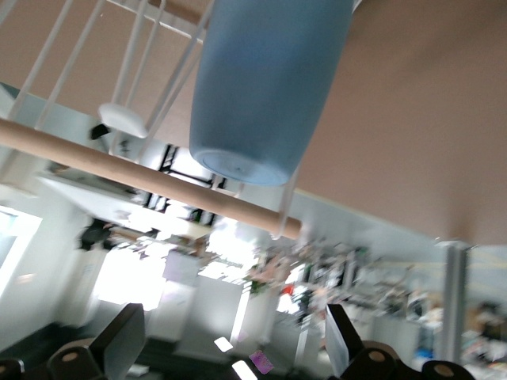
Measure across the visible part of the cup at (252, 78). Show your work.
Physical size ≈ 6.4 cm
Edge pixels: (200, 65), (325, 98)
Size in the image = √((325 − 200)² + (98 − 65)²) = 129 px
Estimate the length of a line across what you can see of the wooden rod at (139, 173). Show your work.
Physical size ≈ 1.3 cm
Edge pixels: (135, 187), (142, 166)
Size in the image = √((142 − 135)² + (187 − 166)²) = 22 px
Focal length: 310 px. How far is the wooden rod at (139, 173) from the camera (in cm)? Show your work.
Distance = focal length × physical size ÷ size in the image = 310 × 1.3 ÷ 22 = 18.3 cm
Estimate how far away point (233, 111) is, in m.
0.133
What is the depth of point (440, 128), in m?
0.333
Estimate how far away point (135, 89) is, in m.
0.344
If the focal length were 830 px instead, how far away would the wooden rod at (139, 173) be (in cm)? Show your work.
Distance = focal length × physical size ÷ size in the image = 830 × 1.3 ÷ 22 = 49.0 cm
